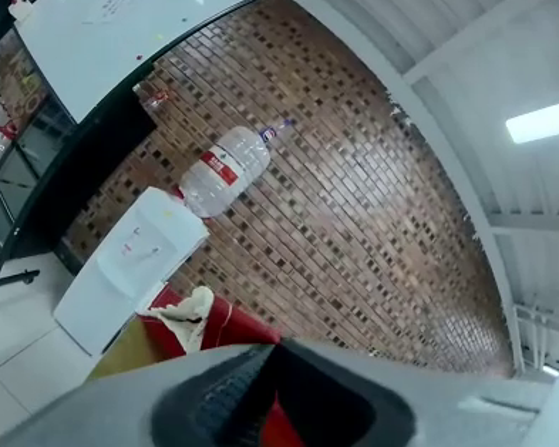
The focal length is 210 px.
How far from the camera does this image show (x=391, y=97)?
56.28 inches

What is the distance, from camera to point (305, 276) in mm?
1310

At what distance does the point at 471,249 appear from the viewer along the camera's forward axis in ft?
5.361

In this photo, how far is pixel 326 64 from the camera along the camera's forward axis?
4.340ft

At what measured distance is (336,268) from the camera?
1.350 meters

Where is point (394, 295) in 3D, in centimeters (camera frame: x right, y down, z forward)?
(86.7, 53.2, 145.2)

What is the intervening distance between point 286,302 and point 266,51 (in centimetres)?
165.2

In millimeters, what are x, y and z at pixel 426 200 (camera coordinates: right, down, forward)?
(1139, -194, 1495)

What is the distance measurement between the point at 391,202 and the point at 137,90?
183.8cm

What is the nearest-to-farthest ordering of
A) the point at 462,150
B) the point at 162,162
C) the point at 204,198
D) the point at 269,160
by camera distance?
the point at 204,198
the point at 269,160
the point at 162,162
the point at 462,150

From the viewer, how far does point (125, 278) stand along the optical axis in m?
0.764

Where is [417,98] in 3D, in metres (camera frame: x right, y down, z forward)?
(1.136, -1.045, 1.484)

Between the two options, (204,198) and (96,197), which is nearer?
(204,198)

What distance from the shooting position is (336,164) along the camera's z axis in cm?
134.0

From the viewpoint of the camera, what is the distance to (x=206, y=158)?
0.878 m

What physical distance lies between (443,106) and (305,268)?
1.857 metres

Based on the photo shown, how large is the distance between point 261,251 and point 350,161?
0.818 meters

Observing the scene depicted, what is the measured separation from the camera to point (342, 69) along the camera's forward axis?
52.99 inches

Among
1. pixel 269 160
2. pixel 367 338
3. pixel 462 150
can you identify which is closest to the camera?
pixel 269 160

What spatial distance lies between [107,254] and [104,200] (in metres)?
0.524

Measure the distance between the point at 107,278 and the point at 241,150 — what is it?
78.8 centimetres

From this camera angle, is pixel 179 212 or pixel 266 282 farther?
pixel 266 282
